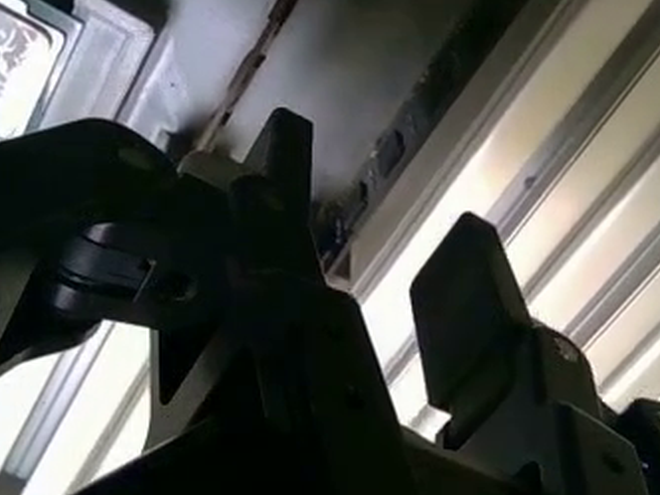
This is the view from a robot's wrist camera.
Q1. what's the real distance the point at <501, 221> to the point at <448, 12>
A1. 0.059 m

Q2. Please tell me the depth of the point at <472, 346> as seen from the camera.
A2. Estimated at 0.126 m.

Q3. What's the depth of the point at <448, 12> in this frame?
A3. 0.173 m from the camera.

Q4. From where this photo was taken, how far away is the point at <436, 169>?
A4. 0.197 m, roughly.

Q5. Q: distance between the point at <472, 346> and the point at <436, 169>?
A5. 0.080 m or so.

